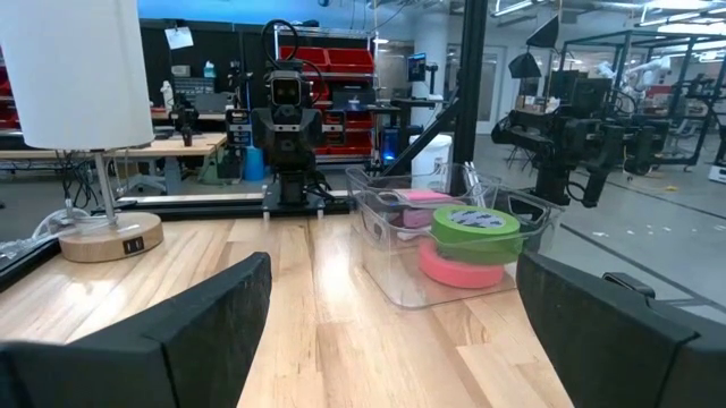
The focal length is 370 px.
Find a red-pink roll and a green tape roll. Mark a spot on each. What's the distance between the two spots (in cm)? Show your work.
Red-pink roll: pixel (457, 273), depth ≈ 49.6 cm
Green tape roll: pixel (474, 231), depth ≈ 48.4 cm
Difference in the image plane ≈ 6.1 cm
Depth difference = 49.6 - 48.4 = 1.2 cm
Straight-line distance = √(difference in the image plane² + depth difference²) = √(6.1² + 1.2²) = 6.2 cm
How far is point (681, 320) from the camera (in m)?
0.066
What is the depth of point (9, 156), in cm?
180.6
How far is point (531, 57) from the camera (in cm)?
479.3
